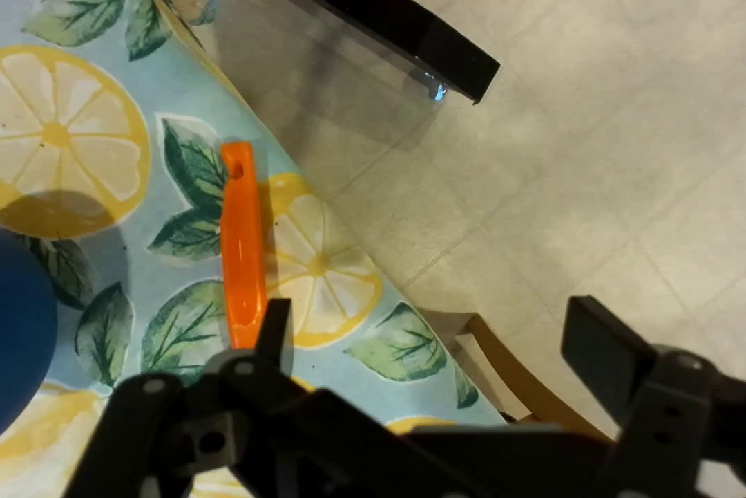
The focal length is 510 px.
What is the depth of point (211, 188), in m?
0.214
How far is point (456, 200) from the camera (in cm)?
100.2
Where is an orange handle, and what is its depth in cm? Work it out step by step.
Location: (242, 220)
Opposite edges: (221, 246), (263, 243)
Span in the image = sqrt((263 - 221)^2 + (246 - 243)^2) = 42 px
Physical span ≈ 1.7 cm
Depth = focal length * physical span / span in the image = 510 * 1.7 / 42 = 20.6 cm
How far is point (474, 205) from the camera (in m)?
1.006
